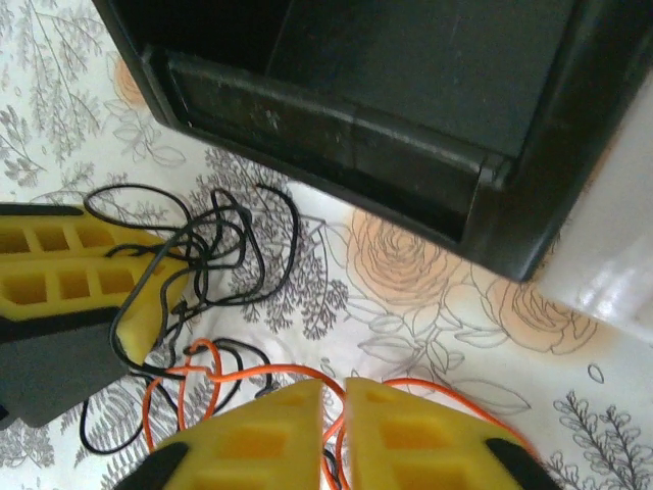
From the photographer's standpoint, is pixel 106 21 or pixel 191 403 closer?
pixel 106 21

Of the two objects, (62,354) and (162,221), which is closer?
(62,354)

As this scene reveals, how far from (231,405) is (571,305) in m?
0.122

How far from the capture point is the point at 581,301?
7.2cm

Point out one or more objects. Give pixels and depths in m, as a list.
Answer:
- black bin [408, 92]: 0.121 m

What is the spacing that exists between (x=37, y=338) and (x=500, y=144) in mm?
132

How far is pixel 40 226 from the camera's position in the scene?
123mm

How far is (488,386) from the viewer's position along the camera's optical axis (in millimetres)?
110

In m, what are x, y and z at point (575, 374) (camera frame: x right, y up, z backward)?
(0.063, -0.033, -0.101)

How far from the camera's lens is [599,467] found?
98mm

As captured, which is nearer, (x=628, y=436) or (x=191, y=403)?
(x=628, y=436)

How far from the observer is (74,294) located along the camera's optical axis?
0.386 feet

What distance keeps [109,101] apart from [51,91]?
5.2 cm

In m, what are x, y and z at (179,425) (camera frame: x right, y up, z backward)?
(-0.059, -0.071, -0.156)

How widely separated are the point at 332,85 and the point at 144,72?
2.27 inches

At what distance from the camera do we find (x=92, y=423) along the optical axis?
18.5 cm

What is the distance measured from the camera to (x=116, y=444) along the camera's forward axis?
17.7cm

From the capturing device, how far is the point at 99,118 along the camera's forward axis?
0.632 feet
